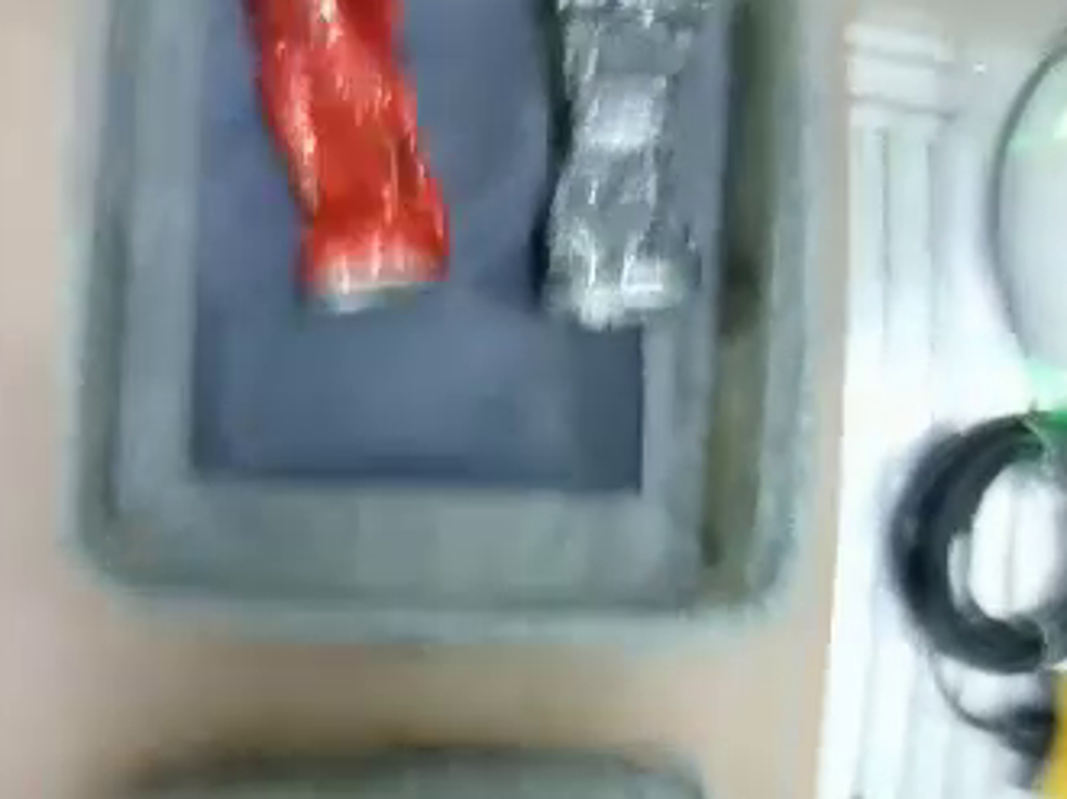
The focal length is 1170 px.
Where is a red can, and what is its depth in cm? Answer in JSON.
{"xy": [341, 114], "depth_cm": 34.9}
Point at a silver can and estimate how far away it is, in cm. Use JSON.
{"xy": [619, 134], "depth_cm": 36.5}
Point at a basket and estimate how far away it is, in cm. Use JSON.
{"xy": [438, 558], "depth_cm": 40.0}
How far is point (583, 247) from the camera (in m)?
0.365
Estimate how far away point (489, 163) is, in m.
0.399
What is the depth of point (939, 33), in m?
0.575
